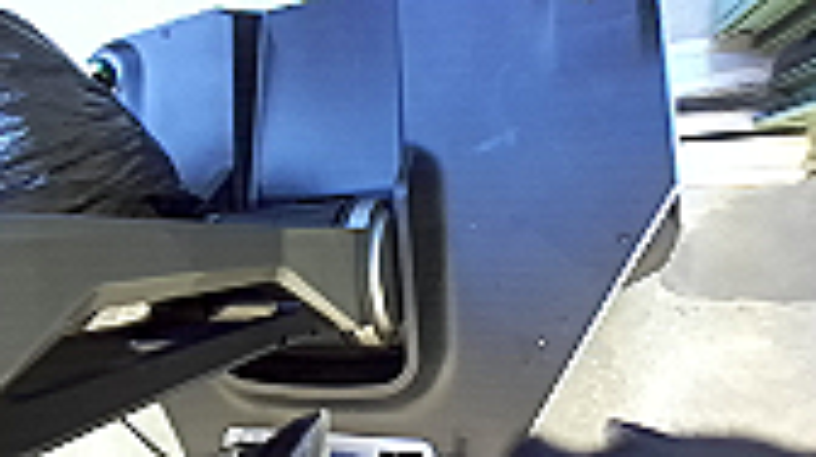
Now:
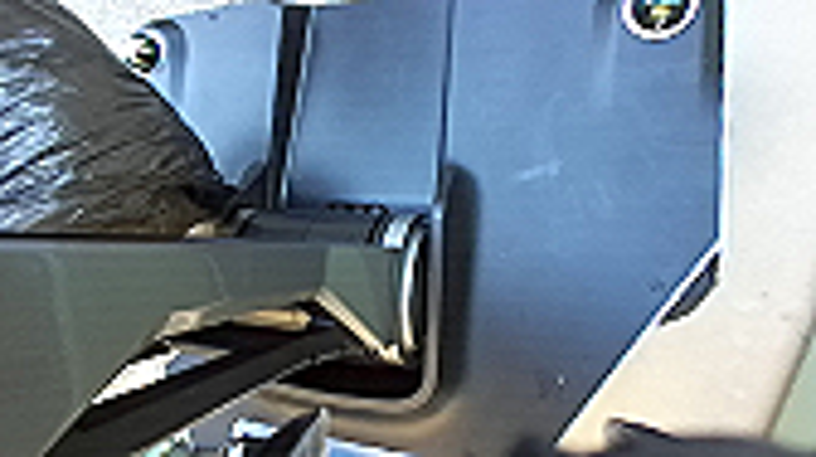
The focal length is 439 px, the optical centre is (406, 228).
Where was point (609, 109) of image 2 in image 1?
[555, 72]
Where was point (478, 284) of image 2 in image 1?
[450, 259]
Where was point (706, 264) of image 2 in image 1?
[668, 209]
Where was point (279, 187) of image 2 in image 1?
[247, 192]
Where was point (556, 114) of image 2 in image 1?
[505, 84]
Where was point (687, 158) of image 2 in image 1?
[634, 110]
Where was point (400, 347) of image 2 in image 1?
[376, 327]
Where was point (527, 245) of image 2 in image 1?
[492, 214]
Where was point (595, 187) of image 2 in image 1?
[550, 149]
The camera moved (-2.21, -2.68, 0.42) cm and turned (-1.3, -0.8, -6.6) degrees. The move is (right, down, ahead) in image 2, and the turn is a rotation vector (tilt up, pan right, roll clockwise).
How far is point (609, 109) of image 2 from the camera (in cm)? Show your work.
In image 1: (555, 72)
Lens distortion: small
Without the rotation = (555, 72) rotated by (1.3, 0.8, 6.6) degrees = (581, 79)
Shift in y = 79 - 109 = -30 px
Pixels from centre = 79 - 228 = -149 px
Depth = (focal length × move down - pixels from centre × move ahead) / shift = (439 × (-2.68) - (-149) × 0.42) / (-30) = (-1176.52 - (-62.58)) / (-30) = -1113.94 / (-30) = 37.1 cm
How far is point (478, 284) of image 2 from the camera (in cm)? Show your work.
In image 1: (450, 259)
Lens distortion: small
Without the rotation = (450, 259) rotated by (1.3, 0.8, 6.6) degrees = (453, 254)
Shift in y = 254 - 284 = -30 px
Pixels from centre = 254 - 228 = 26 px
Depth = (focal length × move down - pixels from centre × move ahead) / shift = (439 × (-2.68) - 26 × 0.42) / (-30) = (-1176.52 - 10.92) / (-30) = -1187.44 / (-30) = 39.6 cm
